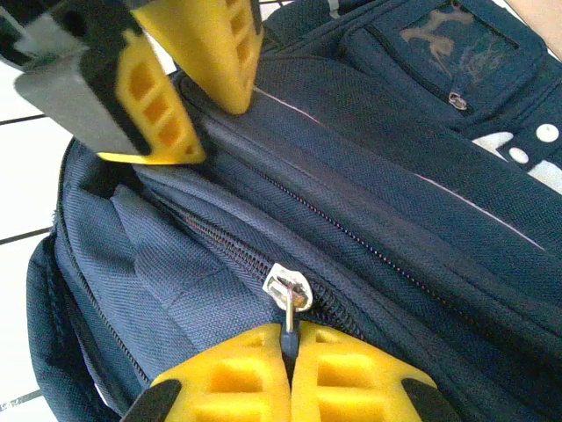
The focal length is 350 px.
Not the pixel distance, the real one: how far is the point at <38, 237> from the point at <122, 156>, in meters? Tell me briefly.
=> Measured in 3D, the distance from the point at <38, 237> to the point at <122, 156> is 0.163 m.
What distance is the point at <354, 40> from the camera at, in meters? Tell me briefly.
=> The distance between the lens and the point at <354, 40> is 0.277 m.
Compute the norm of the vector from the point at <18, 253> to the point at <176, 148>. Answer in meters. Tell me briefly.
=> Going straight from the point at <18, 253> to the point at <176, 148> covers 0.172 m.
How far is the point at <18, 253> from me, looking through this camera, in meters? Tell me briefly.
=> From where the picture was taken, the point at <18, 253> is about 0.225 m away.
